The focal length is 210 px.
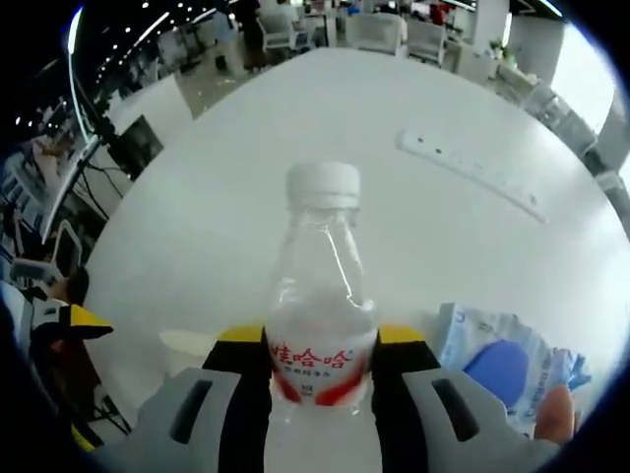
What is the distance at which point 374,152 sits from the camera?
0.874 feet

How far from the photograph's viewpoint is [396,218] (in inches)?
8.43

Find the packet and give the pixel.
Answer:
(502, 360)

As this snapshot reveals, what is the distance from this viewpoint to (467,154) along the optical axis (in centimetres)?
25.9

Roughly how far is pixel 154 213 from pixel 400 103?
0.484 m

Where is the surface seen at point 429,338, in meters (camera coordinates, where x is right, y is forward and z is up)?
(0.099, 0.152, -0.096)

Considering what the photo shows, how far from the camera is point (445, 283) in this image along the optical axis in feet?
0.574

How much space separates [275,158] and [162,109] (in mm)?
1717

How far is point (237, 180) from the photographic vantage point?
0.859 feet

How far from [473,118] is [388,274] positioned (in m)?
0.424

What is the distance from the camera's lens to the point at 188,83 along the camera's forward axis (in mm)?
2757

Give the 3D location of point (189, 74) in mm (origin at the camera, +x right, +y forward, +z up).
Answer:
(-2944, 3007, 3577)

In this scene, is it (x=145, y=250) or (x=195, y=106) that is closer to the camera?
(x=145, y=250)

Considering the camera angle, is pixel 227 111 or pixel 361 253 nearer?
pixel 361 253

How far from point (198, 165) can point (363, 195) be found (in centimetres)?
26.7

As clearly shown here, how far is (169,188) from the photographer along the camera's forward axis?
27.5 centimetres

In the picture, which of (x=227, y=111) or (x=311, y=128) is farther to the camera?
(x=227, y=111)

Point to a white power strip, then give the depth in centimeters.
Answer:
(471, 174), 23.8 centimeters

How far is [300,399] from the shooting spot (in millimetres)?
71
